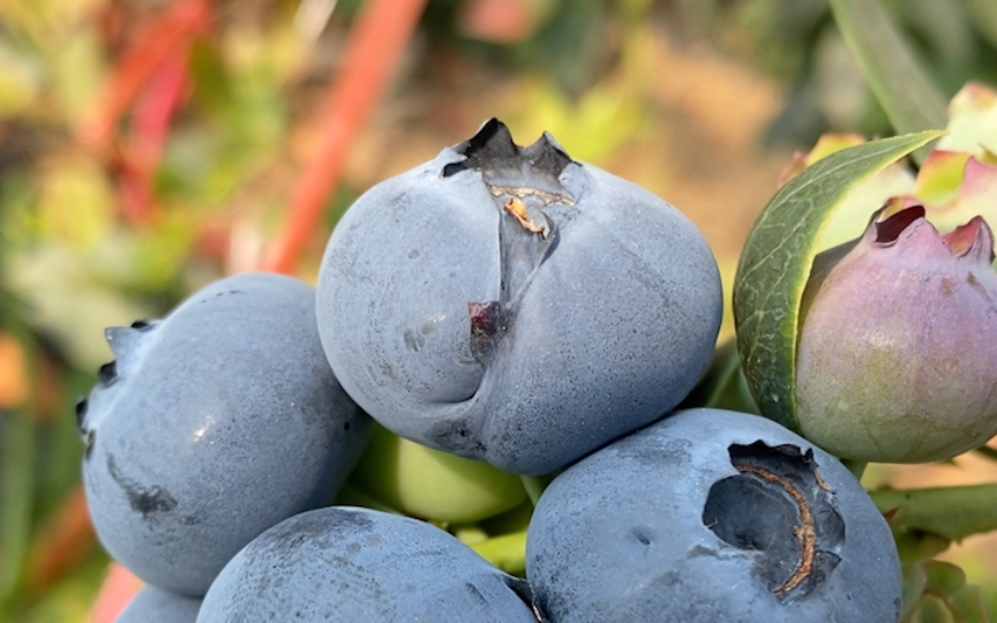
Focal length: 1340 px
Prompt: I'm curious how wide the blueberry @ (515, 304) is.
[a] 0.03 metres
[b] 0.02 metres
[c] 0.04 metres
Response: b

